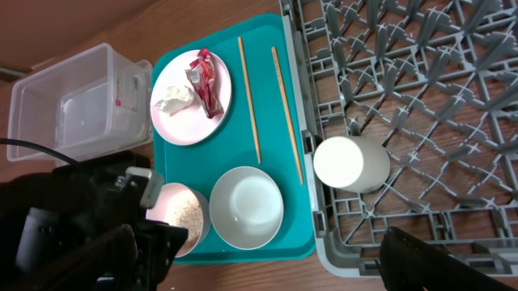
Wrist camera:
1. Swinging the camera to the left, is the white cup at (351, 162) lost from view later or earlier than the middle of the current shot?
Earlier
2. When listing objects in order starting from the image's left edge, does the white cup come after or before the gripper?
After
